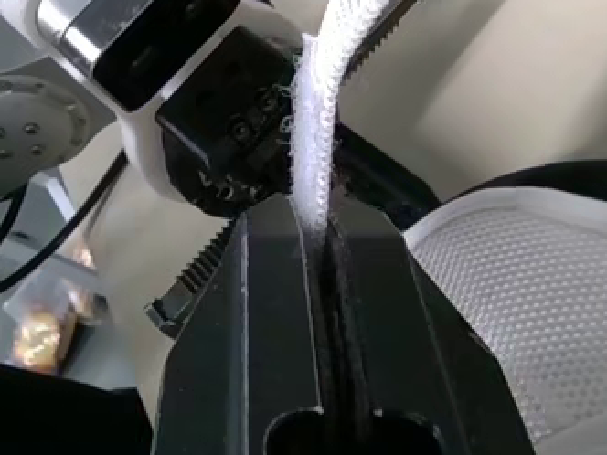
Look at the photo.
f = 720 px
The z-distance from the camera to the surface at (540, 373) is 11 centimetres.
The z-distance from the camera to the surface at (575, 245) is 12 centimetres.
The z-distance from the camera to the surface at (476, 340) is 7 centimetres.
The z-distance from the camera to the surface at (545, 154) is 19 centimetres.
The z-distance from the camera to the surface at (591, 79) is 19 centimetres.
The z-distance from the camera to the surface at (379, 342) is 7 centimetres.
